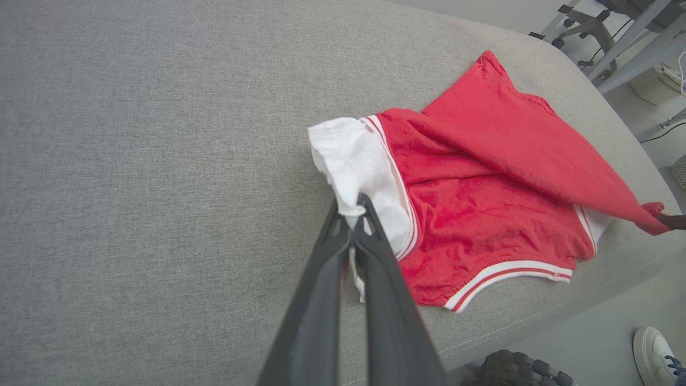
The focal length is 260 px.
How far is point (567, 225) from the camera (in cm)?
26.6
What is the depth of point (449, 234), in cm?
21.4
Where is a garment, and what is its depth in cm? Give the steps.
Location: (511, 197)
Opposite edges: (448, 89), (528, 275)
Apparent size = √((528 − 448)² + (275 − 89)²) = 202 px
True size ≈ 20.9 cm
Depth = focal length × true size ÷ apparent size = 260 × 20.9 ÷ 202 = 26.9 cm
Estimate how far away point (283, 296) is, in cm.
17.2
